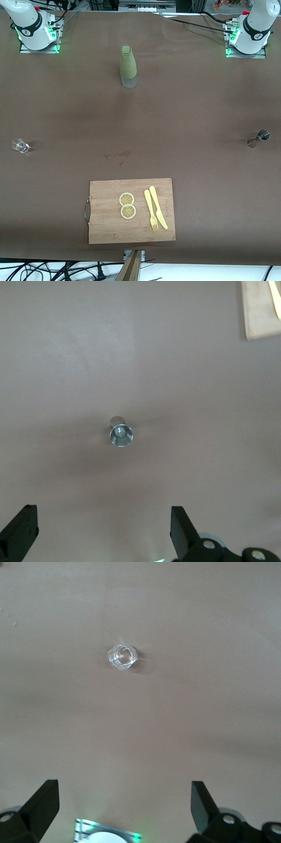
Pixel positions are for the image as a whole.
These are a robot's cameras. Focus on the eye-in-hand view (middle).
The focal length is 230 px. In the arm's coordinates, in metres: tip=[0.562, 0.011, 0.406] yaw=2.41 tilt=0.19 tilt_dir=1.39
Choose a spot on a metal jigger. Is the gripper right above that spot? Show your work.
Metal jigger: at (122, 434)
Where the gripper would land: (98, 408)
Gap right in the image ≈ 0.049 m
Gap up in the image ≈ -0.044 m
Image right, in the arm's axes = (cos(yaw), sin(yaw)) = (cos(2.41), sin(2.41)) = (-0.744, 0.668)
Image up, in the arm's axes = (-sin(yaw), cos(yaw)) = (-0.668, -0.744)
Move = gap right × image right + gap up × image up = 0.049 × (-0.744, 0.668) + (-0.044) × (-0.668, -0.744) = (-0.007, 0.065) m
Target = tip + move = (0.562, 0.011) + (-0.007, 0.065) = (0.555, 0.076) m
Distance to move = √((-0.007)² + 0.065²) = 0.065 m
Lined up (within 0.02 m)? 0.065 ≥ 0.02, so no
